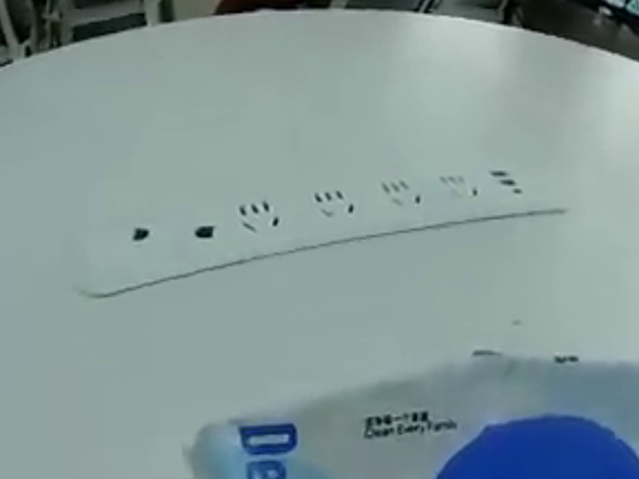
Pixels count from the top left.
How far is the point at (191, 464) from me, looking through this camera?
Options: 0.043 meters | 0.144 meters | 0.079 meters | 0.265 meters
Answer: 0.144 meters
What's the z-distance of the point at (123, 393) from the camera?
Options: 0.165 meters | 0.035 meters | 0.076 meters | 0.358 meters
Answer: 0.165 meters
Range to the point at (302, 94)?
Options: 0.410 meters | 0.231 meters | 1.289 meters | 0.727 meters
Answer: 0.410 meters
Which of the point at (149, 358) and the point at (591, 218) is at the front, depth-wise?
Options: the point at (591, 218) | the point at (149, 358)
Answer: the point at (149, 358)
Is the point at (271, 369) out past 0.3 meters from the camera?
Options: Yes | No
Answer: No
